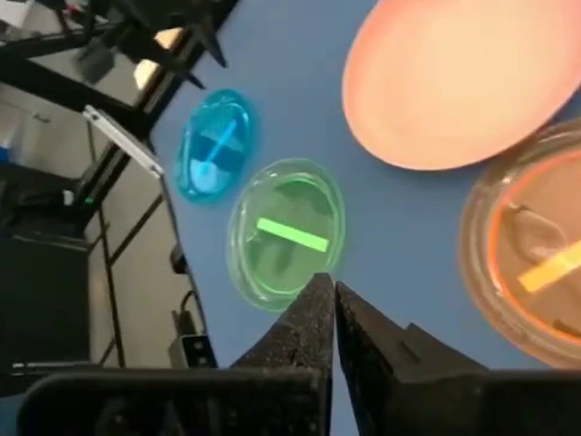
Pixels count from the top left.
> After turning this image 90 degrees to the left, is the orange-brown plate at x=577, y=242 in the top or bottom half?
Top
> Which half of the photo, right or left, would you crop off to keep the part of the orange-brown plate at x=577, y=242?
Left
